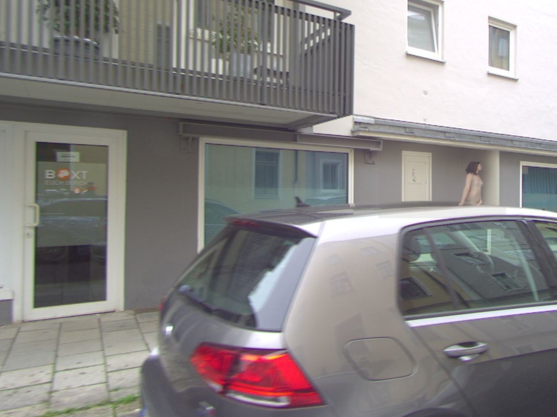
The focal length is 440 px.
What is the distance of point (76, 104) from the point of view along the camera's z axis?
4984 millimetres

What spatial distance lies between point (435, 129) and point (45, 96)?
5706 millimetres

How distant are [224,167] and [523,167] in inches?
249

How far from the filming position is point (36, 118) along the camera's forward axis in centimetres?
501

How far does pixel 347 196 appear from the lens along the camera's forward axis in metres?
6.63

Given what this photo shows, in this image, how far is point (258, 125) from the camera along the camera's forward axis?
5.92 meters

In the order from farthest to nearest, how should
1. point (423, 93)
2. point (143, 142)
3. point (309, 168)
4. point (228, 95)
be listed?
point (423, 93) → point (309, 168) → point (143, 142) → point (228, 95)

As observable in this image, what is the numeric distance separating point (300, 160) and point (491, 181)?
401 centimetres

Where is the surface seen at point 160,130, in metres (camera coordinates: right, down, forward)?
(-1.43, -0.92, 5.54)

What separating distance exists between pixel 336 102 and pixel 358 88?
2084 mm

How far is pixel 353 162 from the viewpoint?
6.63 m

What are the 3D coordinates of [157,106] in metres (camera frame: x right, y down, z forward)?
(-1.41, -1.16, 5.32)

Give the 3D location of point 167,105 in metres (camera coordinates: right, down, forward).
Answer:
(-1.34, -1.22, 5.48)

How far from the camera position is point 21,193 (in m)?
4.99

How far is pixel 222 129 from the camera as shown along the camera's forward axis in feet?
18.8

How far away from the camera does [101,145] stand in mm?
5324

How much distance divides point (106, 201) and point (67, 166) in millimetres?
547

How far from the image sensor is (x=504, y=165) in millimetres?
8111

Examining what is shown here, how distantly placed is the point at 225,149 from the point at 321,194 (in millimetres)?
1631

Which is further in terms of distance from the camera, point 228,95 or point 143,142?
point 143,142

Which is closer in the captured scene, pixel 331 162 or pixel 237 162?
pixel 237 162

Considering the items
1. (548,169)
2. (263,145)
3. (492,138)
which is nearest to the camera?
(263,145)

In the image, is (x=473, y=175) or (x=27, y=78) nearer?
(x=27, y=78)
